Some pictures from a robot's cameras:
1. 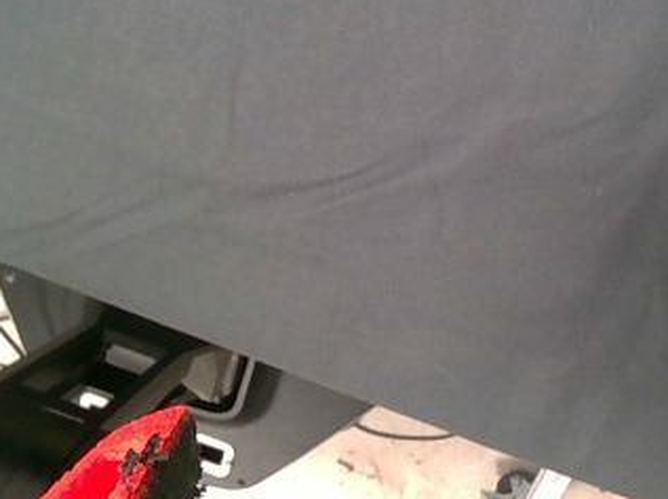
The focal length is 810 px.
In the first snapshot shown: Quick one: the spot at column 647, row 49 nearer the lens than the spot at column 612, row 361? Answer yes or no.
yes
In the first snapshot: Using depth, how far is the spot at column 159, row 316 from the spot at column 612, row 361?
17.5 cm
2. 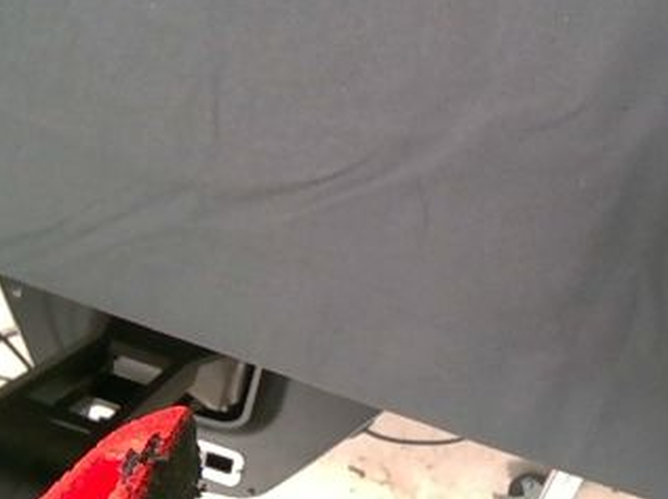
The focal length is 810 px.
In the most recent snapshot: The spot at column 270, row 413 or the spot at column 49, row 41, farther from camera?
the spot at column 270, row 413
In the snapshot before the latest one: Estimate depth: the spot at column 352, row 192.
29.0 cm
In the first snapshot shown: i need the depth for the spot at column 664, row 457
30.6 cm
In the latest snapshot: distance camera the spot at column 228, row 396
99.6 cm
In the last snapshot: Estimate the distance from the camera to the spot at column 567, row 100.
26.1 cm
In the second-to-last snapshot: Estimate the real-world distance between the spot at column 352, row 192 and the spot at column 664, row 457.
16.1 cm
